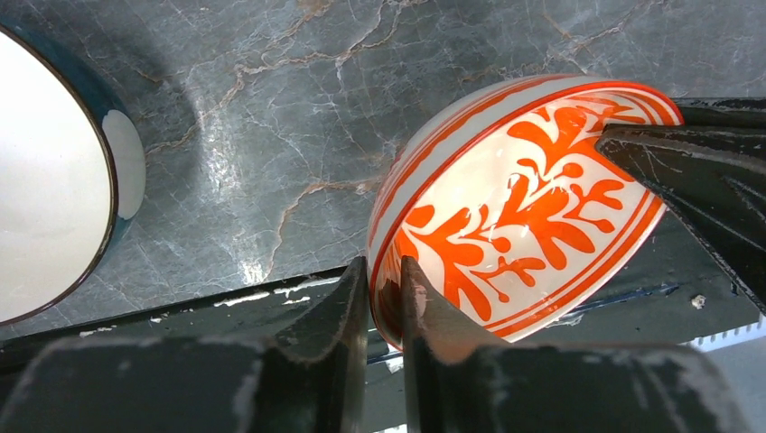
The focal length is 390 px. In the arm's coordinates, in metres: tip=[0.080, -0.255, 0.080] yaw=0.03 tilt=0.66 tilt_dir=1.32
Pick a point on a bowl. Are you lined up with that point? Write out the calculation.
Bowl: at (519, 218)
Where the gripper would land if lowered vertically: (358, 219)
Gap right in the image ≈ 0.062 m
Gap up in the image ≈ 0.012 m
Image right, in the arm's axes = (cos(yaw), sin(yaw)) = (cos(0.03), sin(0.03)) = (1.000, 0.030)
Image up, in the arm's axes = (-sin(yaw), cos(yaw)) = (-0.030, 1.000)
Move = gap right × image right + gap up × image up = 0.062 × (1.000, 0.030) + 0.012 × (-0.030, 1.000) = (0.062, 0.014) m
New position = tip + move = (0.080, -0.255) + (0.062, 0.014) = (0.142, -0.241) m
Distance to move = √(0.062² + 0.014²) = 0.064 m
Lined up (within 0.02 m)? 0.064 ≥ 0.02, so no
